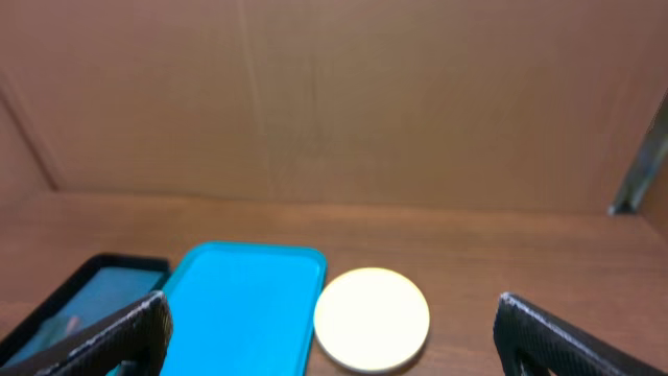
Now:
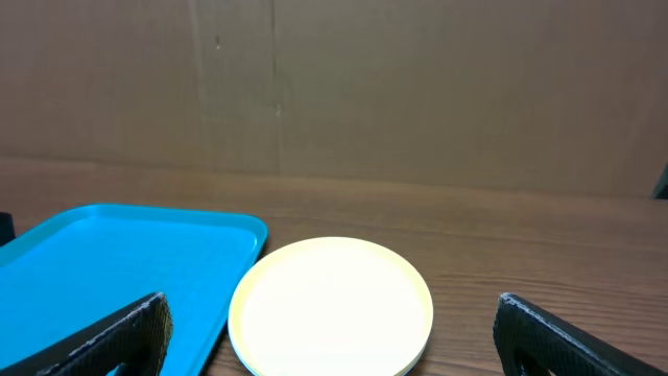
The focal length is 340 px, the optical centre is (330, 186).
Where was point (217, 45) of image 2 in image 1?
[274, 118]
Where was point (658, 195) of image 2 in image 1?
[615, 211]
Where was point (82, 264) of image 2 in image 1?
[216, 290]
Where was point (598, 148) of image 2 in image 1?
[566, 181]
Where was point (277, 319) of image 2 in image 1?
[340, 325]
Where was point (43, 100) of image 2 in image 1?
[147, 157]
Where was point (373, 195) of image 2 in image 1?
[394, 222]
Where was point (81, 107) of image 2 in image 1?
[175, 161]
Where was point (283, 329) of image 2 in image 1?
[344, 331]
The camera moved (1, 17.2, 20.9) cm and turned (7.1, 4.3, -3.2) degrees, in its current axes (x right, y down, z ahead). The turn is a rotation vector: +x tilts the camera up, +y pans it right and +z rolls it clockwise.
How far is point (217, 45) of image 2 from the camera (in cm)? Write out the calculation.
Match in image 1: (274, 118)
Lens distortion: small
Without the rotation = (274, 118) rotated by (-7.1, -4.3, 3.2) degrees = (251, 157)
Shift in y = 157 - 45 = 112 px
Pixels from centre = 157 - 186 = -29 px
Depth = (focal length * move down - pixels from centre * move ahead) / shift = (340 * 17.2 - (-29) * 20.9) / 112 = (5848 - (-606.1)) / 112 = 6454.1 / 112 = 57.6 cm
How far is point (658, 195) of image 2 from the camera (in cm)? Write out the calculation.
Match in image 1: (615, 211)
Lens distortion: small
Without the rotation = (615, 211) rotated by (-7.1, -4.3, 3.2) degrees = (576, 266)
Shift in x = 576 - 658 = -82 px
Pixels from centre = 576 - 330 = 246 px
Depth = (focal length * move right - pixels from centre * move ahead) / shift = (340 * 1 - 246 * 20.9) / (-82) = (340 - 5141.4) / (-82) = -4801.4 / (-82) = 58.6 cm
